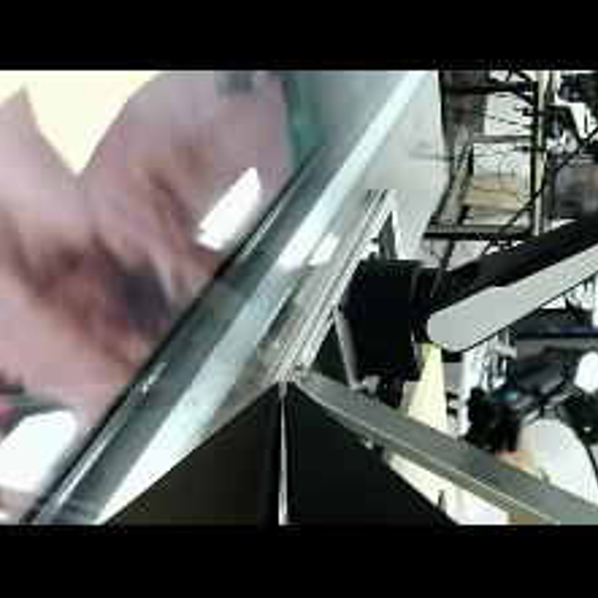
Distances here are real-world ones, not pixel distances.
- dist the point at (439, 236) to the point at (345, 363): 278.3 centimeters
- farther from viewpoint the point at (125, 309) vs the point at (363, 133): the point at (363, 133)
- distance camera to the point at (345, 363): 73.2 centimeters
